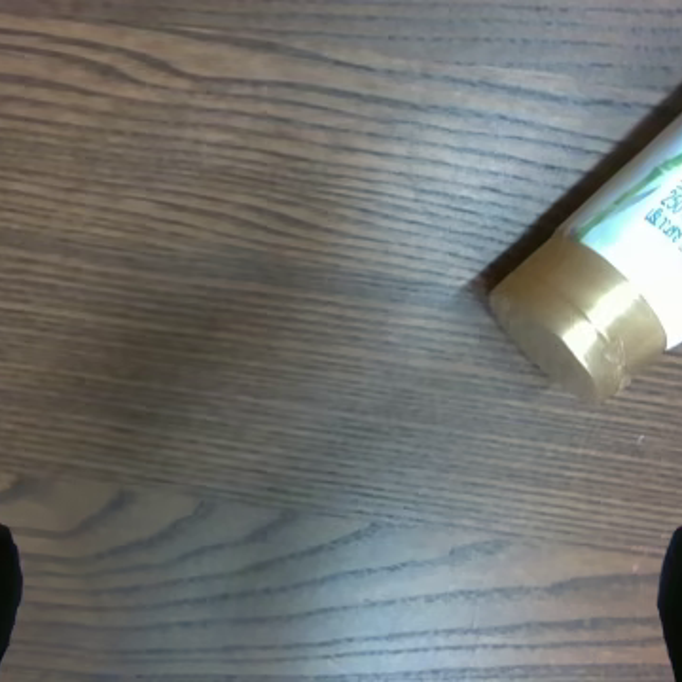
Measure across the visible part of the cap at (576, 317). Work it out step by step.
Physical size ≈ 4.5 cm
Edge pixels: (526, 259), (630, 378)
Size in the image = √((630 - 526)² + (378 - 259)²) = 158 px
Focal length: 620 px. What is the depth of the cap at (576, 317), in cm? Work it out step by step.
Distance from the camera = focal length × physical size / size in the image = 620 × 4.5 / 158 = 17.7 cm
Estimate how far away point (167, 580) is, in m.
0.238
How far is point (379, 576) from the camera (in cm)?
23.6
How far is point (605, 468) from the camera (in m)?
0.226
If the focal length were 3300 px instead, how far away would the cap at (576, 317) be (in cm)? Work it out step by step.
Distance from the camera = focal length × physical size / size in the image = 3300 × 4.5 / 158 = 94.0 cm
